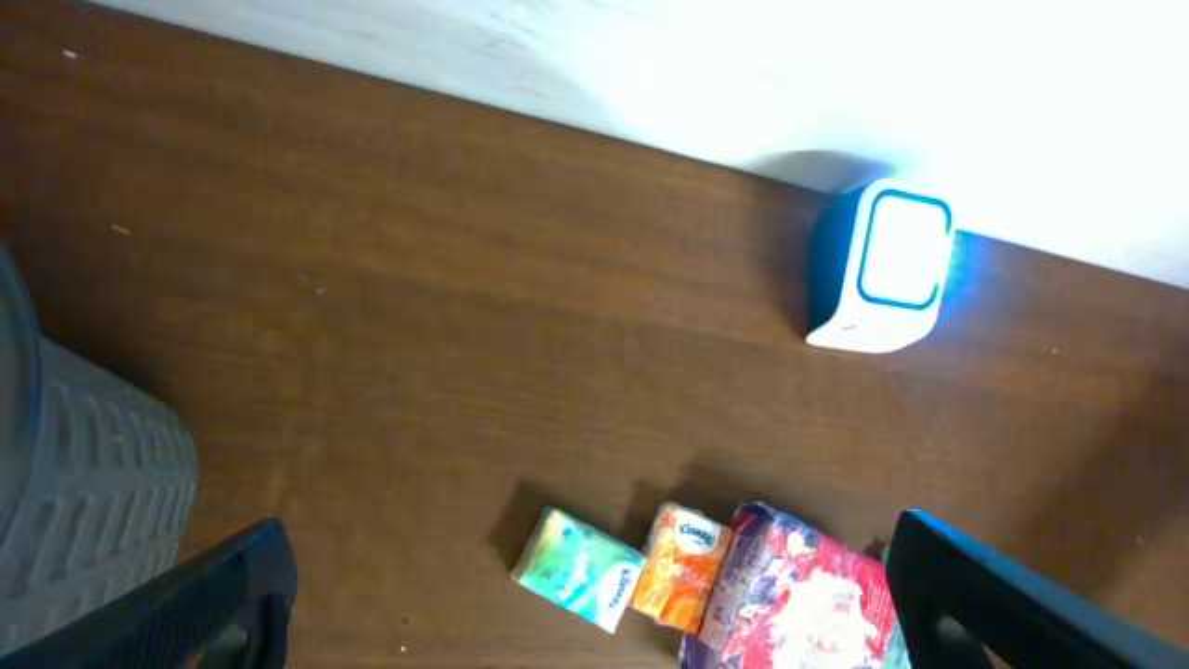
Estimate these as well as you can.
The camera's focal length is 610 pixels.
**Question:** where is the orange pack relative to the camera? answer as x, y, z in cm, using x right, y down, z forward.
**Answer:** (6.4, 14.3, 42.2)

